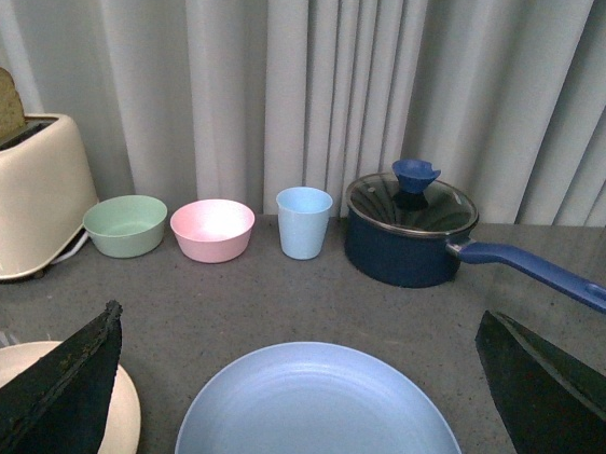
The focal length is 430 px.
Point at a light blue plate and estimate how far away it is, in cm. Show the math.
Location: (315, 416)
Edges: (188, 410), (439, 410)
Apparent span = 439 - 188 = 251 px
Real span ≈ 21.0 cm
Distance from the camera = focal length · real span / apparent span = 430 · 21.0 / 251 = 36.0 cm
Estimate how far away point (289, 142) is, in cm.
62.2
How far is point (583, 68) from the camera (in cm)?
55.4
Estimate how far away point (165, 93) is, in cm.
63.2
